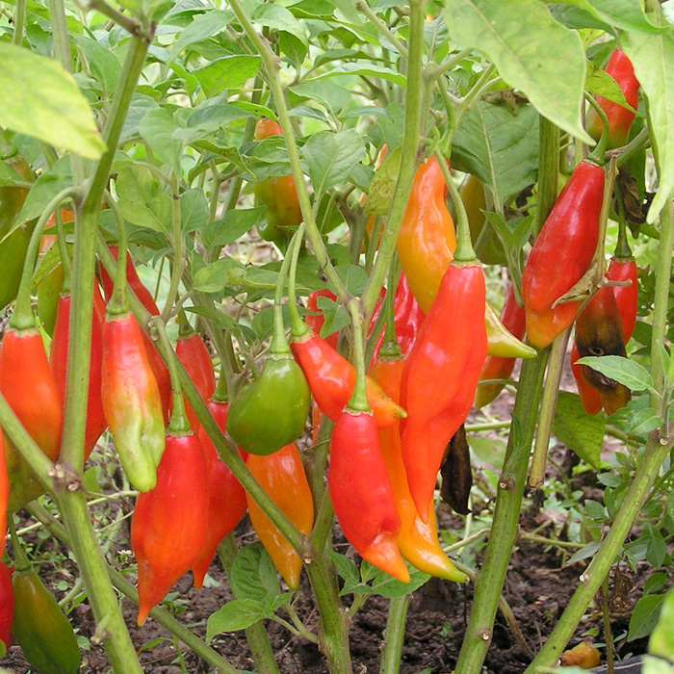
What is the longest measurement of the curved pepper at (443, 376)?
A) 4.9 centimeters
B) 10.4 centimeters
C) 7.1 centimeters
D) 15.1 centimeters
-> B)
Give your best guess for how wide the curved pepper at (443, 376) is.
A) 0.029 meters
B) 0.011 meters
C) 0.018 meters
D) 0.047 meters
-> A)
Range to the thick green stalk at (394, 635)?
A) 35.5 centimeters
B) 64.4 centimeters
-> B)
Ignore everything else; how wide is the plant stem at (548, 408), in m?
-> 0.007 meters
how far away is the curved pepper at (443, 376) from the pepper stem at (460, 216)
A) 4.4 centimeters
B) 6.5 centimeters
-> B)
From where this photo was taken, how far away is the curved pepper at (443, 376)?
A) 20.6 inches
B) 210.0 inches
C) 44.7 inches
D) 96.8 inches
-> A)
